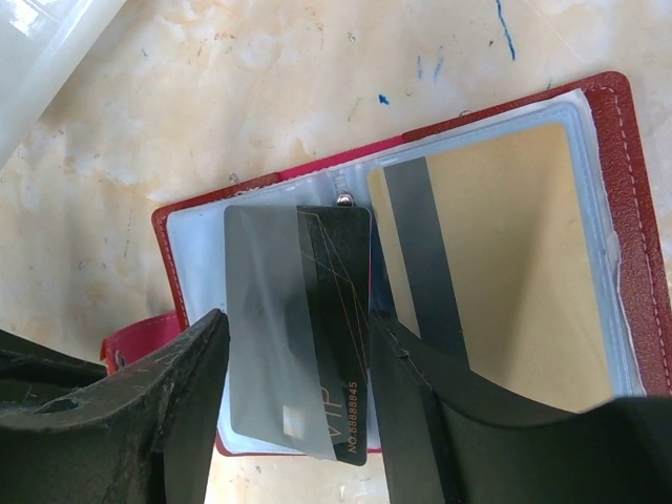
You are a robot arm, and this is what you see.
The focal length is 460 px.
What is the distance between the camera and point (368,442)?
14.8 cm.
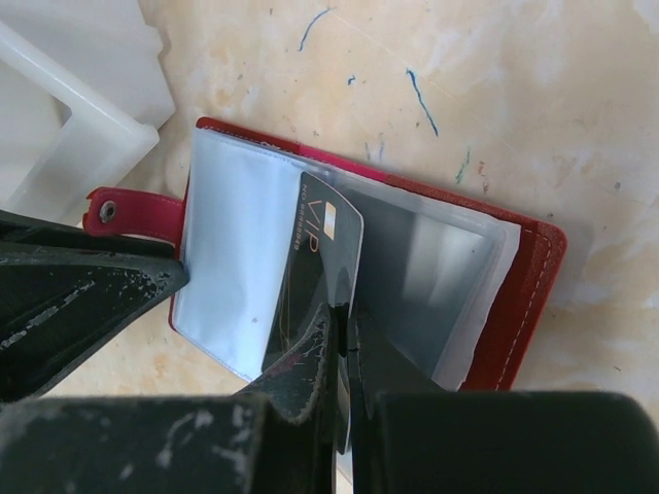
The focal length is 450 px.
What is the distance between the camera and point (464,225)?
12.3 cm.
